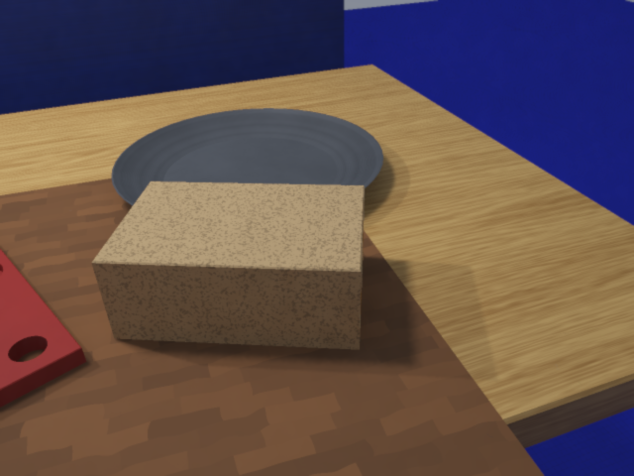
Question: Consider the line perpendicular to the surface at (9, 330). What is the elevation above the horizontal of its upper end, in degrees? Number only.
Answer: 90

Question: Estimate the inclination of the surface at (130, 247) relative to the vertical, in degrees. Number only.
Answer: 90

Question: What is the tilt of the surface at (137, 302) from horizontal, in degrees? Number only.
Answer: 90

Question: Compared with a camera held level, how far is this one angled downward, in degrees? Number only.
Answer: 33

